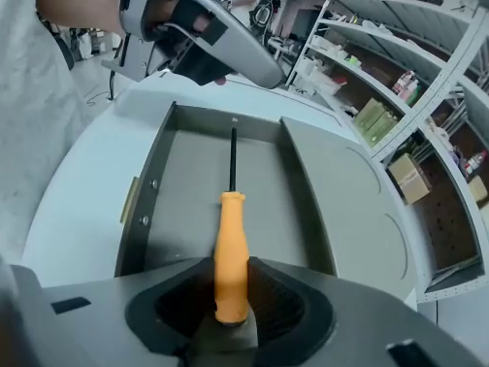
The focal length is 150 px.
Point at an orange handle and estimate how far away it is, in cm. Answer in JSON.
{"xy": [231, 250], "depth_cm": 10.0}
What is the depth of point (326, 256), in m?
0.098
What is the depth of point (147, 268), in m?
0.099
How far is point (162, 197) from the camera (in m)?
0.132
